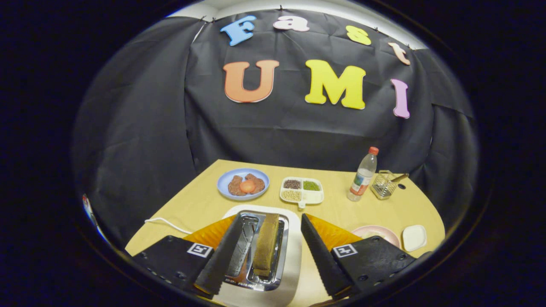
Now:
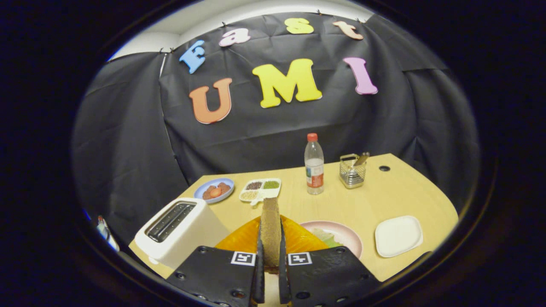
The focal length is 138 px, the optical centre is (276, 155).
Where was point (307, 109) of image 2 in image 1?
[347, 116]
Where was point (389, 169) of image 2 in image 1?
[404, 187]
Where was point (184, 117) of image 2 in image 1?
[210, 89]
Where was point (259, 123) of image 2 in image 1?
[297, 116]
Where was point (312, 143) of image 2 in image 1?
[371, 156]
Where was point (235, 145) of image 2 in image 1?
[265, 134]
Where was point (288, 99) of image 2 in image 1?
[334, 101]
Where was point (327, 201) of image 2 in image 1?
[365, 208]
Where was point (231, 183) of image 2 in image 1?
[265, 177]
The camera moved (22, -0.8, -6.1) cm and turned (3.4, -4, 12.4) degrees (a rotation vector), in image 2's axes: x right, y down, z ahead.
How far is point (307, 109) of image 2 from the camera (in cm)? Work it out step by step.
In image 1: (347, 116)
Lens distortion: too large to triangulate
Depth by eye ≈ 72.1 cm
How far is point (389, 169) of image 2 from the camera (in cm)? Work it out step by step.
In image 1: (404, 187)
Lens distortion: too large to triangulate
Depth by eye ≈ 48.5 cm
